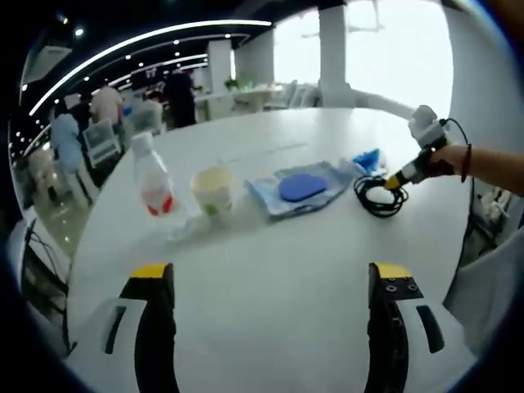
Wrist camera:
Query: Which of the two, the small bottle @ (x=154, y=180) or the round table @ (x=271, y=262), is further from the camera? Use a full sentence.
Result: Between the round table @ (x=271, y=262) and the small bottle @ (x=154, y=180), the one that lies farther from the camera is the round table.
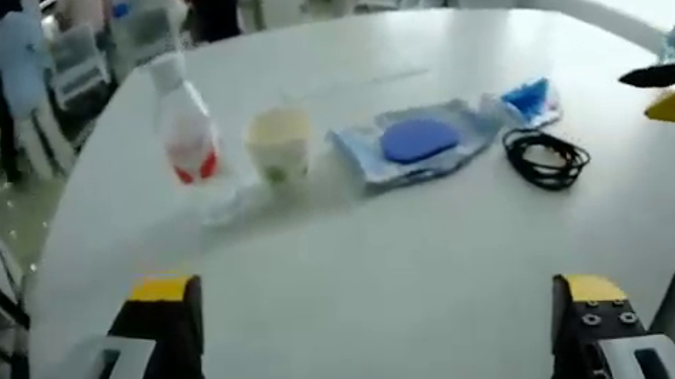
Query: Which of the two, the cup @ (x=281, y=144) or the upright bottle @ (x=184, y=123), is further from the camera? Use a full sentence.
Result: Between the upright bottle @ (x=184, y=123) and the cup @ (x=281, y=144), the one that lies farther from the camera is the cup.
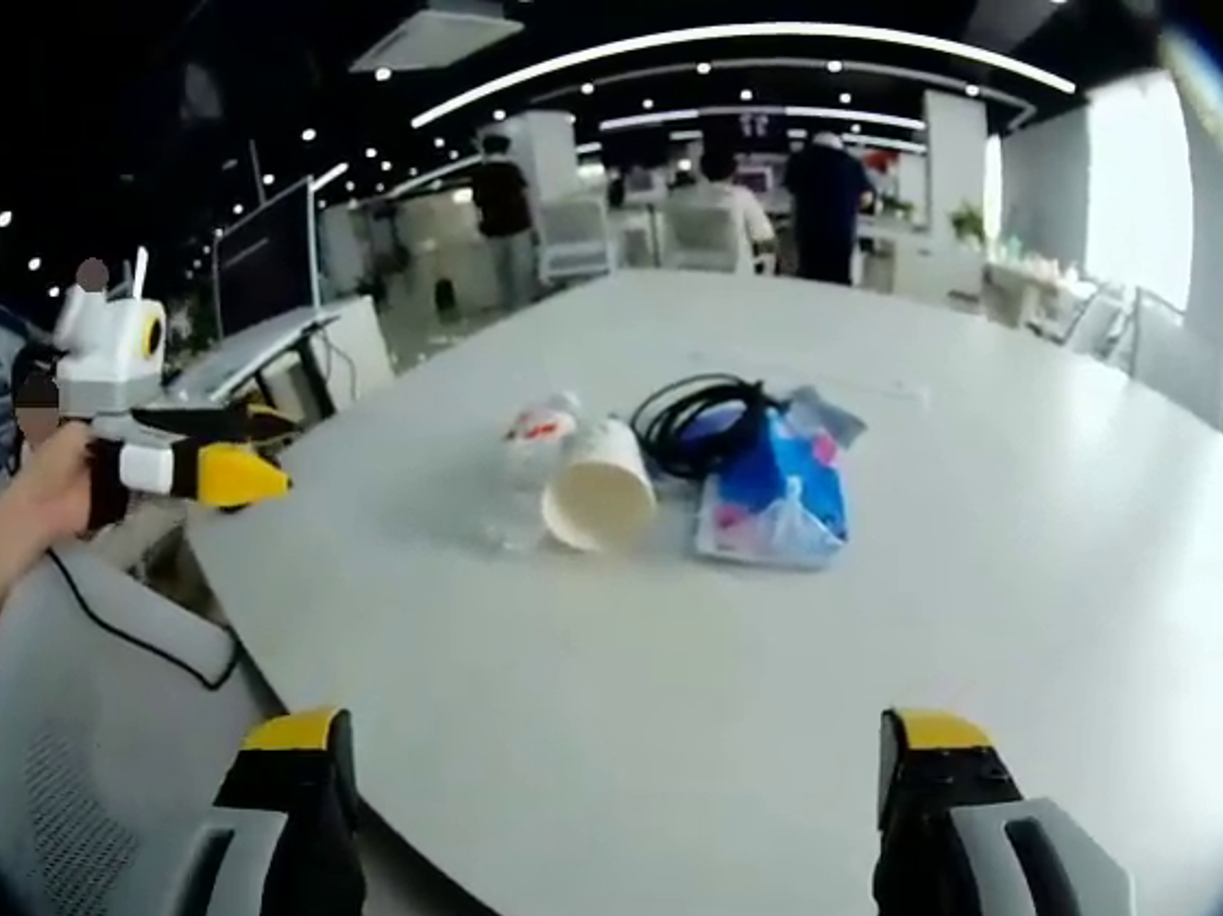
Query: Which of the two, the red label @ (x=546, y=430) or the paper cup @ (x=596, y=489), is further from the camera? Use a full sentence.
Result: Between the paper cup @ (x=596, y=489) and the red label @ (x=546, y=430), the one that lies farther from the camera is the red label.
